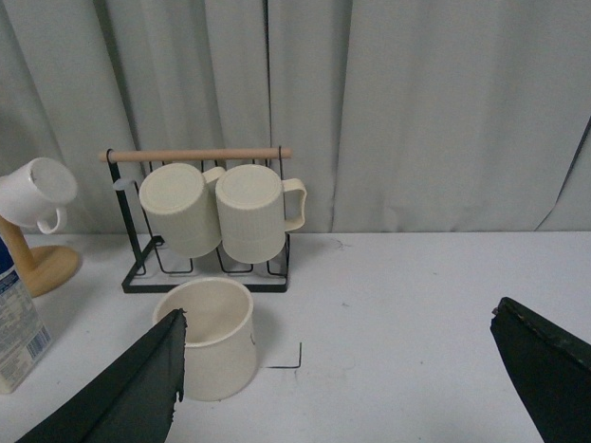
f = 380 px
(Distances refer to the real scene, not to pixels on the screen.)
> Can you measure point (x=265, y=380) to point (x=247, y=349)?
around 5.3 cm
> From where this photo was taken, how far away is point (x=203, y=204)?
around 43.0 cm
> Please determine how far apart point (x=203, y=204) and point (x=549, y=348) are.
around 38.8 cm
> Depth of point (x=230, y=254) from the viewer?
around 46.9 cm
